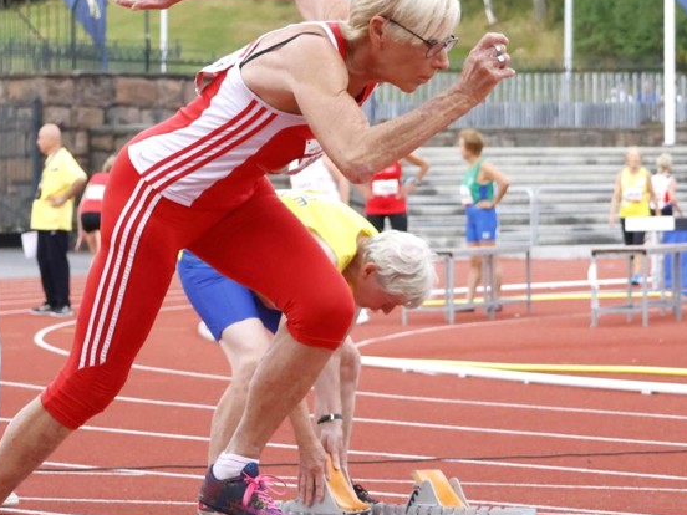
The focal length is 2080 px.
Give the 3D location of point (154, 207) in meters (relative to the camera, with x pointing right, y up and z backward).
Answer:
(-0.49, 0.13, -5.44)

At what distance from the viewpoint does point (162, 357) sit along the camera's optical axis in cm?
1500

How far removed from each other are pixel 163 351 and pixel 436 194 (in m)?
19.6

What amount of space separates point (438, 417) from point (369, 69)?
595 cm

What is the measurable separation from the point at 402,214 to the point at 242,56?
14927mm

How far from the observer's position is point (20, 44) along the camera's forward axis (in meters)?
32.6

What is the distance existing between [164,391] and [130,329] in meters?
7.21

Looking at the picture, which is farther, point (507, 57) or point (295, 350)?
point (295, 350)

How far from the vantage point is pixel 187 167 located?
5.40m

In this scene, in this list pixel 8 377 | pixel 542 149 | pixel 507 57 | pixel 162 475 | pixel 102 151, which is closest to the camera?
pixel 507 57

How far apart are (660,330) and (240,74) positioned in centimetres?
1255

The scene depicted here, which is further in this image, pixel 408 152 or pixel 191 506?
pixel 191 506

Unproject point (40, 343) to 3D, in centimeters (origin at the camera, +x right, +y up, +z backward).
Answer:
(-235, -67, -1620)

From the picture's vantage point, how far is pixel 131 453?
941cm

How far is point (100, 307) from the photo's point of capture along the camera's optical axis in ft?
17.4

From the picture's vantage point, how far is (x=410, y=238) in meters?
6.65

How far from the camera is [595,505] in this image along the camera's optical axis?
298 inches

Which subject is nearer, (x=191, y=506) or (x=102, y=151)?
(x=191, y=506)

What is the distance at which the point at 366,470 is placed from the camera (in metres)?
8.84

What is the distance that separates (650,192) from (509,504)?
52.5ft

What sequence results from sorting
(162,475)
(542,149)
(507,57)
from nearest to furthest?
1. (507,57)
2. (162,475)
3. (542,149)

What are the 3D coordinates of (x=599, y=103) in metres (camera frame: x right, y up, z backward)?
(5.18, 3.11, -42.21)

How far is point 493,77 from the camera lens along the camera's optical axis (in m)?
4.89
